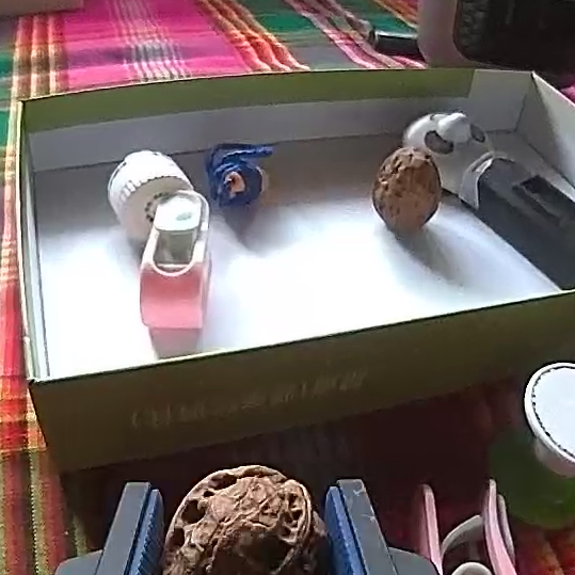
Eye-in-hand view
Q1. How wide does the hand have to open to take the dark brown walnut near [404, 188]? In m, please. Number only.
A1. 0.024

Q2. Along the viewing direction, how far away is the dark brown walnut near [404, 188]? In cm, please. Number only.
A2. 22.1

